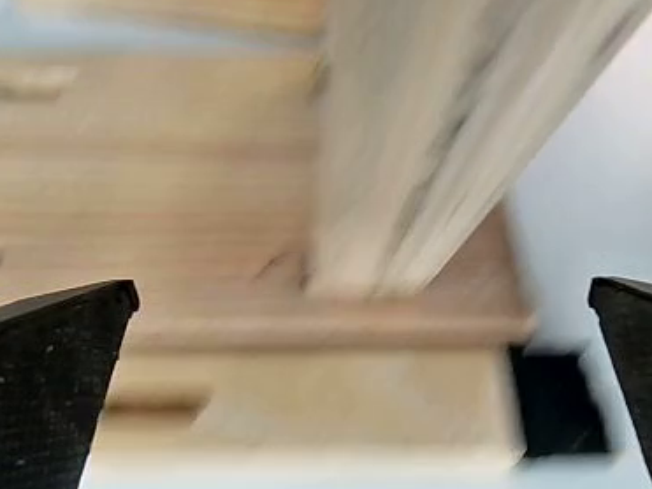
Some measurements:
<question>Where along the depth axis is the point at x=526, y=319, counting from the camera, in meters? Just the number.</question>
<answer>0.168</answer>
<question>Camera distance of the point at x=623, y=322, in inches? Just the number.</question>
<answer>3.4</answer>
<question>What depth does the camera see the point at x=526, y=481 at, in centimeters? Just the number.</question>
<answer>15.7</answer>
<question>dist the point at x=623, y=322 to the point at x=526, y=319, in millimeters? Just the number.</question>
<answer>84</answer>
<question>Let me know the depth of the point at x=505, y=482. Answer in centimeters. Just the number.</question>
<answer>15.8</answer>
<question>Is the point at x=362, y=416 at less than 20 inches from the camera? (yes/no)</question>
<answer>Yes</answer>
